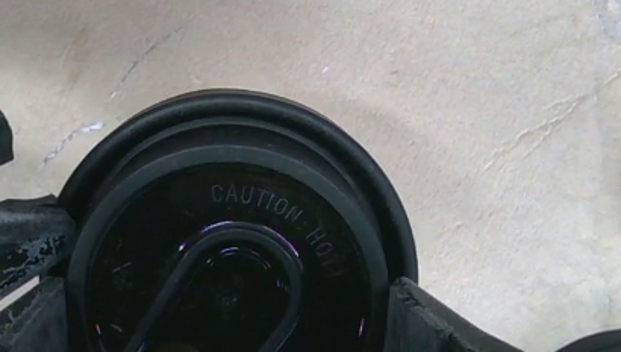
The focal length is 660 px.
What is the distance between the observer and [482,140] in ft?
0.820

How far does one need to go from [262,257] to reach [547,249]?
158 millimetres

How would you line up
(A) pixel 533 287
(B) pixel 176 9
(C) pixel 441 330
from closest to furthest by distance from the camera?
1. (C) pixel 441 330
2. (B) pixel 176 9
3. (A) pixel 533 287

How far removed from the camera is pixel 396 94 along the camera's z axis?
0.801 ft

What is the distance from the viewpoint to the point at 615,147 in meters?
0.254

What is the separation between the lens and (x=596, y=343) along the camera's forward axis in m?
0.264

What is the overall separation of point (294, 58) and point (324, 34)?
0.013 metres

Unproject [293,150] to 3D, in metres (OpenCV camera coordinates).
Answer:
(-0.004, -0.005, 0.139)

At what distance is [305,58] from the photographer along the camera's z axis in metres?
0.239

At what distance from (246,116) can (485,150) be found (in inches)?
5.19

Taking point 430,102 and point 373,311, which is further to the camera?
point 430,102

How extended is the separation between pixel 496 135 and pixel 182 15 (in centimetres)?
12.1

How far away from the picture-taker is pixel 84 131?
0.786 feet

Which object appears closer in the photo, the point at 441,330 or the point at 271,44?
the point at 441,330

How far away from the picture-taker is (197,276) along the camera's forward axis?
0.138m

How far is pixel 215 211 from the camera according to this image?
13.6 cm

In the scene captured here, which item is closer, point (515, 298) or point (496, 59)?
point (496, 59)

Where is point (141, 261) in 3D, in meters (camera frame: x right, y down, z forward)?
(-0.036, 0.018, 0.137)

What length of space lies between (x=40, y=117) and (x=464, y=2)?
0.516 ft

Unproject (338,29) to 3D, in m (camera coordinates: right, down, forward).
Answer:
(0.009, -0.051, 0.238)

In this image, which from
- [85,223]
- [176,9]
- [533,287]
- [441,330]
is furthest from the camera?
[533,287]

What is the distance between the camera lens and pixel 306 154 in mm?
141

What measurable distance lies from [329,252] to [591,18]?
0.155 metres
